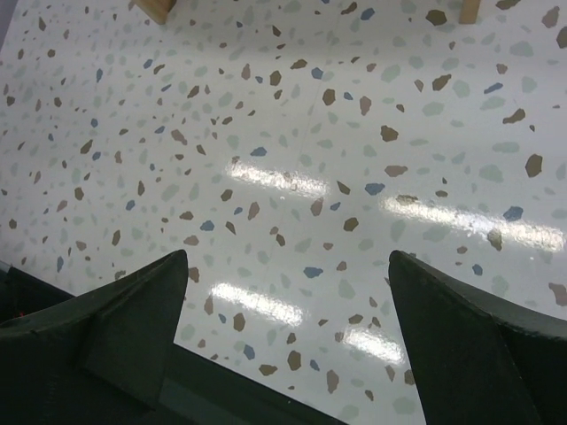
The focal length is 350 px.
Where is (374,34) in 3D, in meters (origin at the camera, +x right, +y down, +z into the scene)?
(0.088, -0.193, 0.364)

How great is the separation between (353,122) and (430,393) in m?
0.295

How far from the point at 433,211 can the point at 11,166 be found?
0.610 m

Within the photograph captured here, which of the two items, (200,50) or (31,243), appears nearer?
(200,50)

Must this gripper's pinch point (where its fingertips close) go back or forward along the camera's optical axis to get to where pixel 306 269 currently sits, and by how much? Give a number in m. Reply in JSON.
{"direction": "forward", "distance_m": 0.202}

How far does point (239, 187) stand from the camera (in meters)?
0.392

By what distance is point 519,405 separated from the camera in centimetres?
6.7

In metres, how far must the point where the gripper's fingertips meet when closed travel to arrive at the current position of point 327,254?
0.202

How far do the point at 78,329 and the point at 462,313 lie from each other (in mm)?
89

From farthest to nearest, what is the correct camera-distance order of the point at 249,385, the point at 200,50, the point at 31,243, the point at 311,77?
1. the point at 31,243
2. the point at 200,50
3. the point at 311,77
4. the point at 249,385

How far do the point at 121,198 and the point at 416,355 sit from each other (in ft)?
1.405

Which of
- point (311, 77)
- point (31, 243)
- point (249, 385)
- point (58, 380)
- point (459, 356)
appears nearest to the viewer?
point (58, 380)

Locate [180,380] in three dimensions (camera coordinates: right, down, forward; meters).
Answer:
(-0.120, 0.177, 0.377)

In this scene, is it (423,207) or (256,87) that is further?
(256,87)

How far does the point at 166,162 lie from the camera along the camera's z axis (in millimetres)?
433

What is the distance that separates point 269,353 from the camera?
13.82 inches

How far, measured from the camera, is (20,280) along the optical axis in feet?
1.585

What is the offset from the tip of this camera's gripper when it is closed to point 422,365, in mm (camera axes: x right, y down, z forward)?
(44, 30, -37)

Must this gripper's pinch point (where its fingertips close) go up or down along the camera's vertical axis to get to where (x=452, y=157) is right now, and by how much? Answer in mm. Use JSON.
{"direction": "up", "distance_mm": 74}

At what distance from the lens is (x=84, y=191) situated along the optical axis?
0.474m

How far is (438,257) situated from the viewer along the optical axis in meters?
0.312

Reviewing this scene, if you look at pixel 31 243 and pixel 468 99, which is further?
pixel 31 243

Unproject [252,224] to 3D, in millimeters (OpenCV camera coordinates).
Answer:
(-41, 7, 379)

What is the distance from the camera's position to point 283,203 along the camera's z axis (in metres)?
0.371

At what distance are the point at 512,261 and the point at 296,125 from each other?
0.244m

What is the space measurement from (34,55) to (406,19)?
57.4 centimetres

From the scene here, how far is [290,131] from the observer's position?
0.381 m
